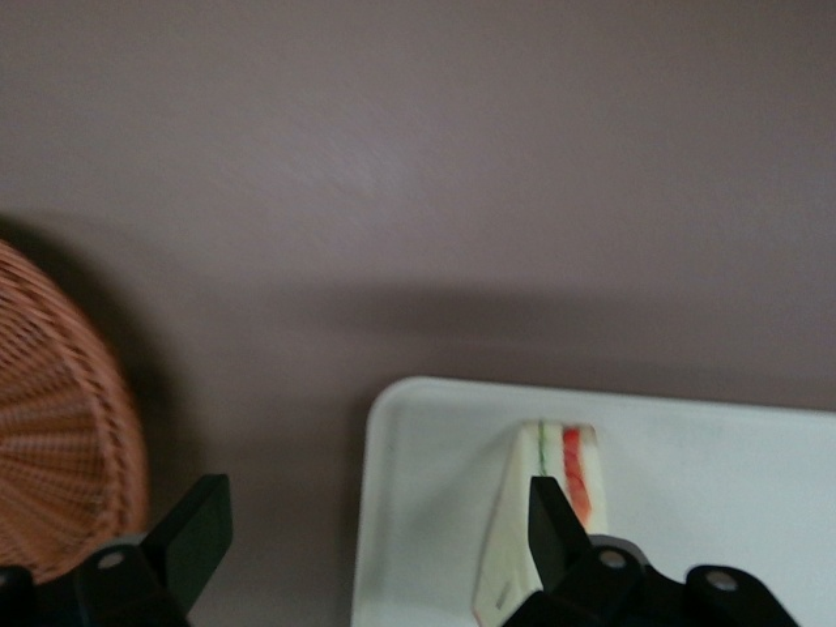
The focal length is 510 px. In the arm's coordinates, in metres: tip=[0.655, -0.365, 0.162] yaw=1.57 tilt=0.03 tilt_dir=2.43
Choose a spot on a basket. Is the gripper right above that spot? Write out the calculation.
Basket: pixel (54, 446)
Going straight down, the gripper lands at: (395, 368)
Error right in the picture ≈ -0.208 m
Error up in the picture ≈ -0.041 m
Picture right, in the arm's axes = (cos(yaw), sin(yaw)) = (cos(1.57), sin(1.57)) = (0.001, 1.000)
Picture up, in the arm's axes = (-sin(yaw), cos(yaw)) = (-1.000, 0.001)
Move = error right * picture right + error up * picture up = -0.208 * (0.001, 1.000) + (-0.041) * (-1.000, 0.001) = (0.041, -0.208) m
Target = tip + move = (0.655, -0.365) + (0.041, -0.208) = (0.696, -0.573) m
Distance to move = sqrt(0.041^2 + (-0.208)^2) = 0.212 m
Lined up (within 0.02 m)? 0.212 >= 0.02, so no
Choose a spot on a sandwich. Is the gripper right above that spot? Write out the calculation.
Sandwich: pixel (511, 523)
Going straight down, the gripper lands at: (395, 368)
Error right in the picture ≈ 0.074 m
Error up in the picture ≈ -0.106 m
Picture right, in the arm's axes = (cos(yaw), sin(yaw)) = (cos(1.57), sin(1.57)) = (0.001, 1.000)
Picture up, in the arm's axes = (-sin(yaw), cos(yaw)) = (-1.000, 0.001)
Move = error right * picture right + error up * picture up = 0.074 * (0.001, 1.000) + (-0.106) * (-1.000, 0.001) = (0.106, 0.074) m
Target = tip + move = (0.655, -0.365) + (0.106, 0.074) = (0.761, -0.291) m
Distance to move = sqrt(0.106^2 + 0.074^2) = 0.129 m
Lined up (within 0.02 m)? 0.129 >= 0.02, so no
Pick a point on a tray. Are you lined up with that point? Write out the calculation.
Tray: pixel (431, 498)
Going straight down, the gripper lands at: (395, 368)
Error right in the picture ≈ 0.022 m
Error up in the picture ≈ -0.089 m
Picture right, in the arm's axes = (cos(yaw), sin(yaw)) = (cos(1.57), sin(1.57)) = (0.001, 1.000)
Picture up, in the arm's axes = (-sin(yaw), cos(yaw)) = (-1.000, 0.001)
Move = error right * picture right + error up * picture up = 0.022 * (0.001, 1.000) + (-0.089) * (-1.000, 0.001) = (0.089, 0.022) m
Target = tip + move = (0.655, -0.365) + (0.089, 0.022) = (0.744, -0.343) m
Distance to move = sqrt(0.089^2 + 0.022^2) = 0.092 m
Lined up (within 0.02 m)? 0.092 >= 0.02, so no
